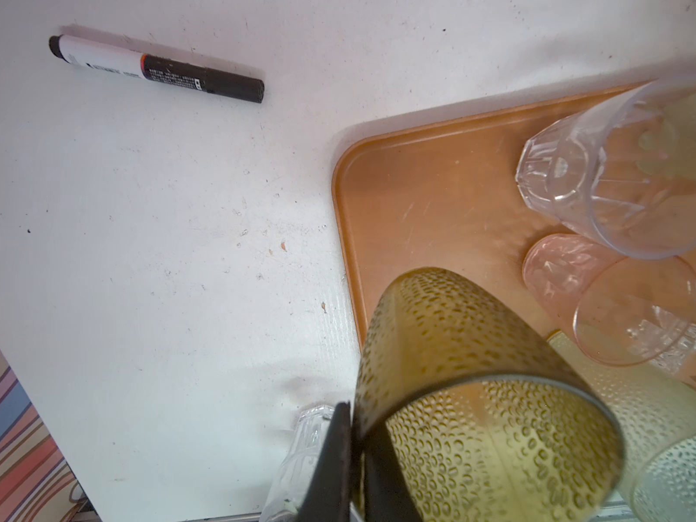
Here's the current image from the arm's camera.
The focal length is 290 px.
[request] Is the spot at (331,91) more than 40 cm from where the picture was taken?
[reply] No
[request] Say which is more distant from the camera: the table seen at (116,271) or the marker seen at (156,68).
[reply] table
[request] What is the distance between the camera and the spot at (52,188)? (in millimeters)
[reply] 248
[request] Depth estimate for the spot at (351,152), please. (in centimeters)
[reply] 21.8
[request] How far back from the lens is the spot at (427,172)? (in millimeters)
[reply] 227
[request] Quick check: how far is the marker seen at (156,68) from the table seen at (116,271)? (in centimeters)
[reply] 16.6
